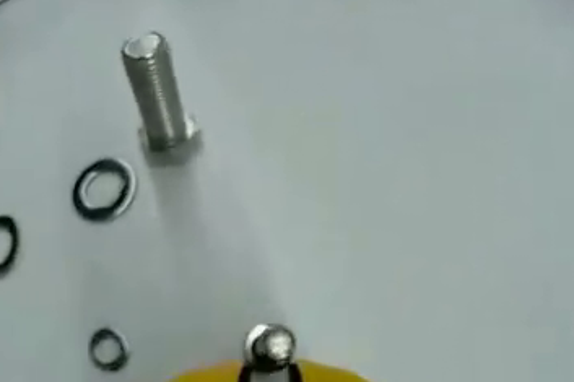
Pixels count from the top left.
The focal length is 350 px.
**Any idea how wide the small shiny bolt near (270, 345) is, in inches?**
Roughly 0.8 in.

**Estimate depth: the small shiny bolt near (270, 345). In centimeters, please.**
About 13.1 cm.

